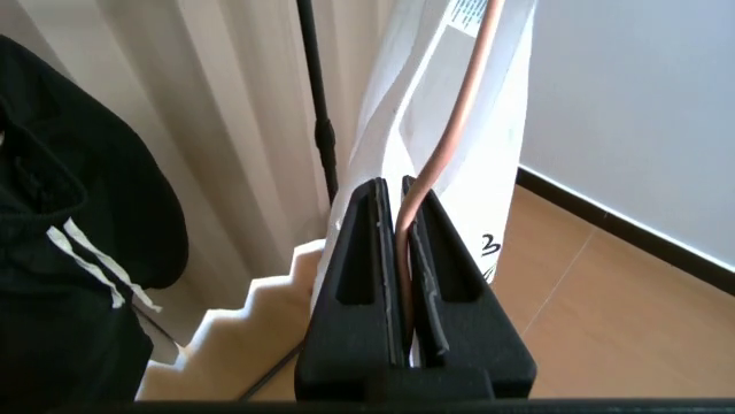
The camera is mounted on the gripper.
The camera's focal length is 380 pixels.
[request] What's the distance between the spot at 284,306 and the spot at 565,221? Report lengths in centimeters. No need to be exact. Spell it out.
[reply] one hundred sixteen centimetres
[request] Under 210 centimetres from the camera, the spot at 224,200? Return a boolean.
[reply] true
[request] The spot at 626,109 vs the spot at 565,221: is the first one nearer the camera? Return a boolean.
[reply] true
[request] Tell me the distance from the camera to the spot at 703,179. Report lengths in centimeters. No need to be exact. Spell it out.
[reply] one hundred seven centimetres
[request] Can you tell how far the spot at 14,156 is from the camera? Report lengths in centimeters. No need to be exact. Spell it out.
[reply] thirty-five centimetres
